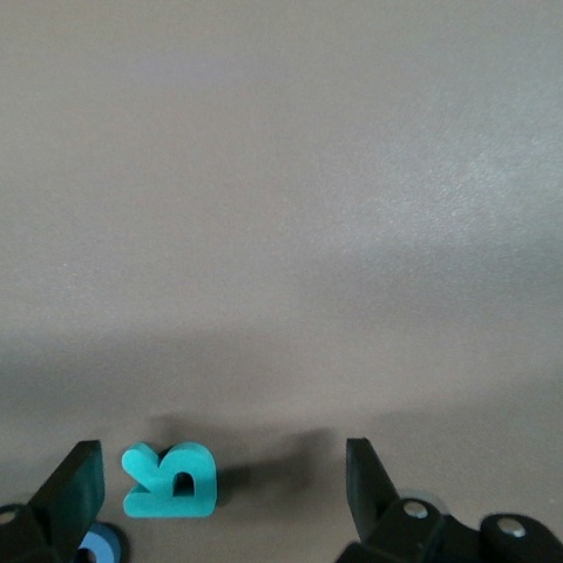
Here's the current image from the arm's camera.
- For a two-finger grasp, how wide is the teal uppercase letter near (170,480)? Give it in m. A rough figure will do. Return JSON.
- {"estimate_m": 0.03}
- Quick check: how far is the teal uppercase letter near (170,480) from the blue rounded lowercase letter near (103,545)? Give it in m. A rough figure will do. Return JSON.
- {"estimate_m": 0.04}
